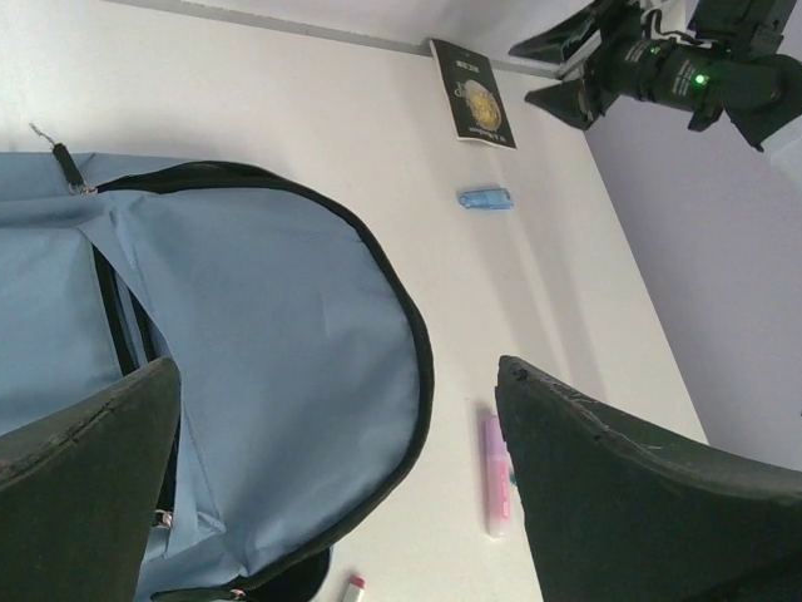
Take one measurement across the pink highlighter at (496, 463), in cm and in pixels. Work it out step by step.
Actual size ≈ 11.6 cm
Endpoints: (495, 416), (499, 537)
Size in the image = √((499 - 495)² + (537 - 416)²) = 121 px
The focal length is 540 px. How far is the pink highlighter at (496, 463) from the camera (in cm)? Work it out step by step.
Distance = focal length · actual size / size in the image = 540 · 11.6 / 121 = 51.8 cm
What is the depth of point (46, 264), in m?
0.329
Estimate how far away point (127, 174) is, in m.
0.402
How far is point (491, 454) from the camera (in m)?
0.544
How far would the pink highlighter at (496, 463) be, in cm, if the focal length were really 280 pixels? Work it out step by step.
Distance = focal length · actual size / size in the image = 280 · 11.6 / 121 = 26.8 cm
